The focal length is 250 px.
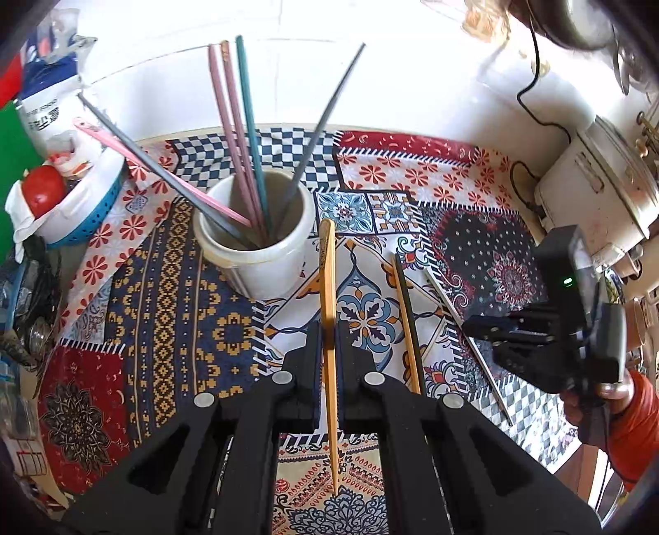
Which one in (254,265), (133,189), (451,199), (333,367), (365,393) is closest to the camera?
(365,393)

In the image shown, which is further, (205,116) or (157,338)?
(205,116)

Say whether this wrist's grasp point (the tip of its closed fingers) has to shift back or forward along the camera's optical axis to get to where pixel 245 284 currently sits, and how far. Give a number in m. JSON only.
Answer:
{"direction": "forward", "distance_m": 0.068}

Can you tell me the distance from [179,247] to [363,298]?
0.210 m

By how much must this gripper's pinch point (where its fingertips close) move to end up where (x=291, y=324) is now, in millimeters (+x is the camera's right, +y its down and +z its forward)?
(-35, 21, 100)

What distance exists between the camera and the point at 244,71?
0.148 meters

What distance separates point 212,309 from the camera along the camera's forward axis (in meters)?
0.226

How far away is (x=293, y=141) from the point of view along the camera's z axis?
1.067ft

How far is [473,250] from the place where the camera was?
309 millimetres

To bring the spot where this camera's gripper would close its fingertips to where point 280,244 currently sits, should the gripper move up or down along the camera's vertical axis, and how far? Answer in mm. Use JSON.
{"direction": "up", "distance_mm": 48}

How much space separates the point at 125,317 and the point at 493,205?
21.70 inches

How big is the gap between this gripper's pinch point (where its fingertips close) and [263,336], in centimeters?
11.2

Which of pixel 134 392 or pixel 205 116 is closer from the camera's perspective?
pixel 134 392

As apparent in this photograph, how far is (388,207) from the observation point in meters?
0.317

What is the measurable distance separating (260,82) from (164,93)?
13.4cm

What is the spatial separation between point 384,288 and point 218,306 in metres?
0.170

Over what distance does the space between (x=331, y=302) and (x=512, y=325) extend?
0.193m

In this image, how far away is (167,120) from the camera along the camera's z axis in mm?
261

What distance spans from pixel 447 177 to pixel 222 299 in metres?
0.380

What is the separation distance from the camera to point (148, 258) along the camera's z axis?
0.237 metres

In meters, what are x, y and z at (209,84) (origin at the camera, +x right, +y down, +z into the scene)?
(-0.152, -0.227, 0.232)

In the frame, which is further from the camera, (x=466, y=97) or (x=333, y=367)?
(x=466, y=97)

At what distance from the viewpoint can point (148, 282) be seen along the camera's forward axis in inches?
8.84

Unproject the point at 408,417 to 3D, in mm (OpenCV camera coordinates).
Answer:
(21, 41, 57)

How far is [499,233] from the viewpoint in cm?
33.5

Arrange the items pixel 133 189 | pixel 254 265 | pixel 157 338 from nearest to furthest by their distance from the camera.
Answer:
pixel 254 265 < pixel 157 338 < pixel 133 189

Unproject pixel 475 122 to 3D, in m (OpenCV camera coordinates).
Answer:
(0.237, -0.232, 0.316)
